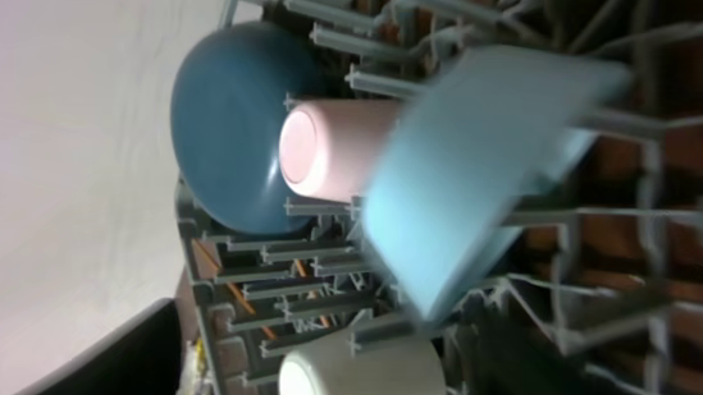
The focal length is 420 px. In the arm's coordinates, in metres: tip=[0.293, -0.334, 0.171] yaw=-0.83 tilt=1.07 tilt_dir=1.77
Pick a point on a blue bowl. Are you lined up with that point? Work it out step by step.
Blue bowl: at (228, 131)
Spot straight below the gripper: (636, 265)
Error right in the picture ≈ -0.247 m
Error up in the picture ≈ 0.085 m
Picture right, in the arm's axes = (cos(yaw), sin(yaw)) = (cos(-0.83), sin(-0.83)) = (0.675, -0.738)
Picture up, in the arm's axes = (-sin(yaw), cos(yaw)) = (0.738, 0.675)
Move = error right * picture right + error up * picture up = -0.247 * (0.675, -0.738) + 0.085 * (0.738, 0.675) = (-0.104, 0.240) m
Goal = tip + move = (0.293, -0.334) + (-0.104, 0.240) = (0.189, -0.094) m
Length of the move = sqrt((-0.104)^2 + 0.240^2) = 0.262 m
Lined up (within 0.02 m)? 0.262 >= 0.02, so no
